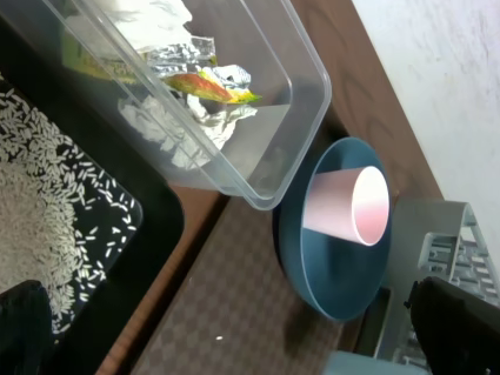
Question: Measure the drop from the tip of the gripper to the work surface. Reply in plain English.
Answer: The tips are 0.190 metres up.

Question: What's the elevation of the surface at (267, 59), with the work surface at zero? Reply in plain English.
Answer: It's 0.059 metres up.

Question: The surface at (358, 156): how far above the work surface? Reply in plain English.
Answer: It's 0.040 metres up.

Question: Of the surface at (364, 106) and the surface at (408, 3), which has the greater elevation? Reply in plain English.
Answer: It's the surface at (408, 3).

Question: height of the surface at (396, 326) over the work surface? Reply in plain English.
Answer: It's 0.048 metres up.

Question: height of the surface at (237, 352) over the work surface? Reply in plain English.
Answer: Its height is 0.000 metres.

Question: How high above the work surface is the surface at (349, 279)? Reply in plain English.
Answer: It's 0.024 metres up.

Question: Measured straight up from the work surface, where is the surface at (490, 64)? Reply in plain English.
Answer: It's 0.139 metres up.

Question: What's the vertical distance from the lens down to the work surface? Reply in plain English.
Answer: The camera is at 0.260 metres.

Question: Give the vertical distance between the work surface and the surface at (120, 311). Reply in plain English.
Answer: It's 0.023 metres up.

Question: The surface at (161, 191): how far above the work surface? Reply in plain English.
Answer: It's 0.023 metres up.

